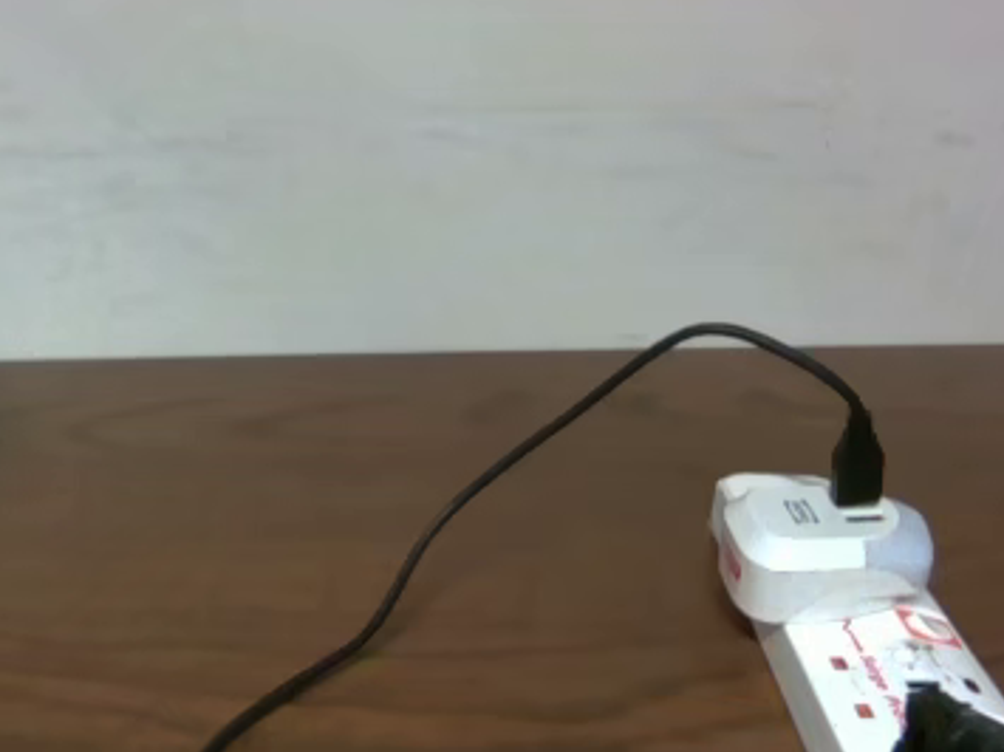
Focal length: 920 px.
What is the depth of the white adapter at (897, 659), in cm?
31.5
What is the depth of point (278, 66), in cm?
52.5
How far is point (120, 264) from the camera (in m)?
0.59
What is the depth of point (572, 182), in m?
0.55
